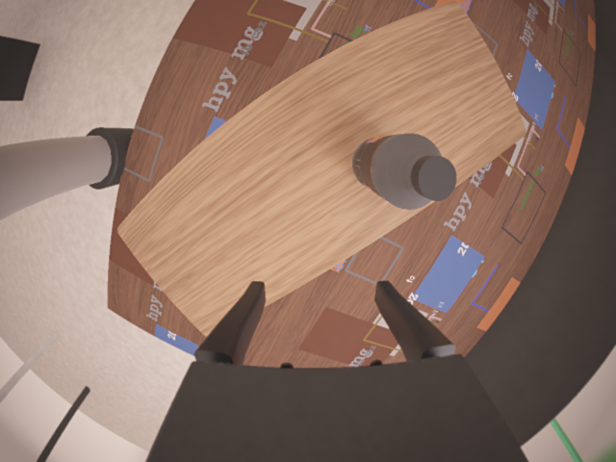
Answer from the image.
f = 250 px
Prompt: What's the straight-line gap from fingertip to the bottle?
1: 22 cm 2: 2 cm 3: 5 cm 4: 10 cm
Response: 4

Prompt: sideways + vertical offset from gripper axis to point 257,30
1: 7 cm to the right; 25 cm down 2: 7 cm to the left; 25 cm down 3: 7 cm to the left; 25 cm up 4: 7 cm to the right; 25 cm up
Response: 3

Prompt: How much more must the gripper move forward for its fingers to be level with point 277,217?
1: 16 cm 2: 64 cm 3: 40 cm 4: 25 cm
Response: 1

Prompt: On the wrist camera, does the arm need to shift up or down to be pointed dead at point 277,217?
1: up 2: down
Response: 1

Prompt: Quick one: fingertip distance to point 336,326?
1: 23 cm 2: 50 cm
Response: 1

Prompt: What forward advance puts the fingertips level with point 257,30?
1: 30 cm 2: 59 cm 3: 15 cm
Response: 3

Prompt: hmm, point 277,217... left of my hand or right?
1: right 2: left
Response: 2

